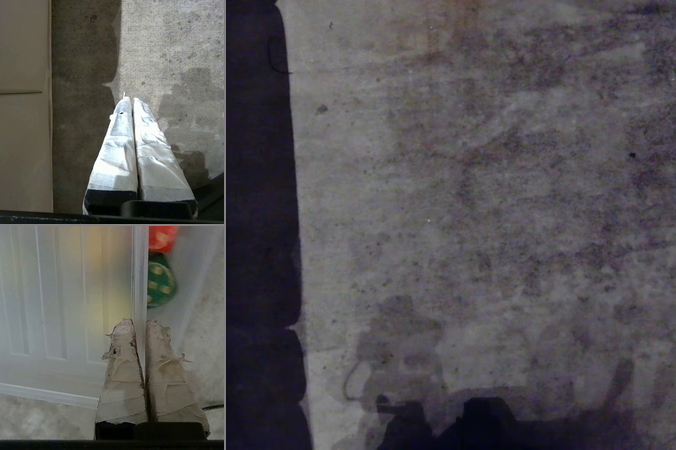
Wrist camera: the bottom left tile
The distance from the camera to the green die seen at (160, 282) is 22.0 cm.
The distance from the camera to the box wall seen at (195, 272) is 24.7 cm.
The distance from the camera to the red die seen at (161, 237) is 20.1 cm.
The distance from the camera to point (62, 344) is 24.4 cm.
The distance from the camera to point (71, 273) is 21.5 cm.
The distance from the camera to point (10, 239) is 21.5 cm.
